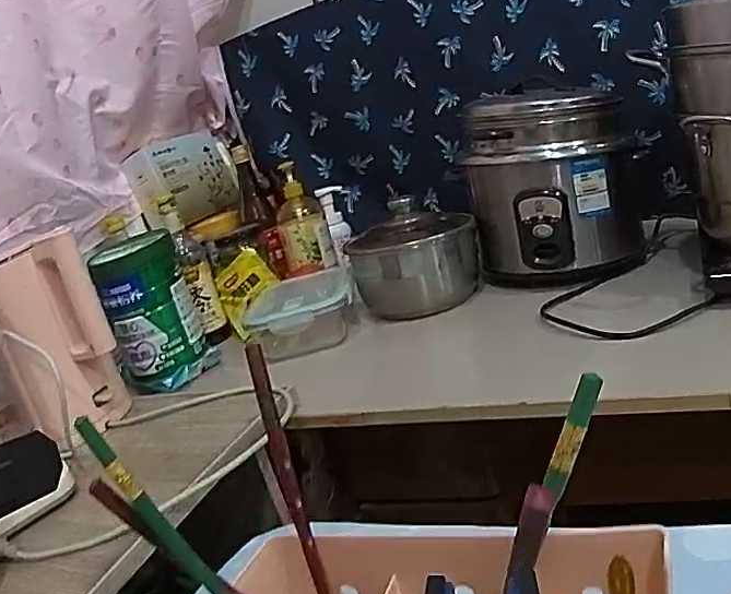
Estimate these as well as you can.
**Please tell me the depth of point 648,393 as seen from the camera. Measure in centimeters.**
56cm

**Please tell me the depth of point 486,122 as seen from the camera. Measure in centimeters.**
87cm

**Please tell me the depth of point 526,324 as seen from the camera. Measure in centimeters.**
80cm

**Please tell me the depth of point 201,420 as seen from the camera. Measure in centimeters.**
71cm

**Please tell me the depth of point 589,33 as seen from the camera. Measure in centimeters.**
100cm

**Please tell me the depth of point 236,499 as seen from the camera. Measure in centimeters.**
72cm

